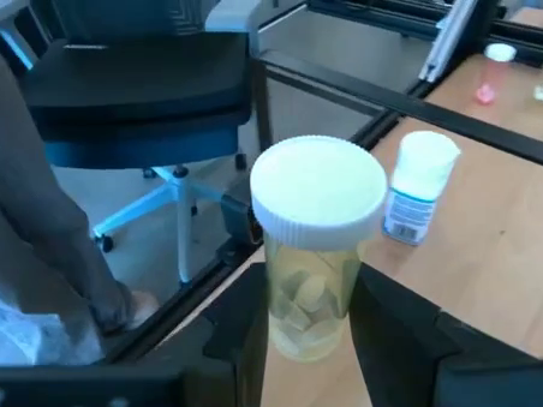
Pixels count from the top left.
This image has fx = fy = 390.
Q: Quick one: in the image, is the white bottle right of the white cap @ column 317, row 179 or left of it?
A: right
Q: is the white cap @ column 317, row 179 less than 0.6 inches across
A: No.
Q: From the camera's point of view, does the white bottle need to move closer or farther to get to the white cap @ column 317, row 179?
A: closer
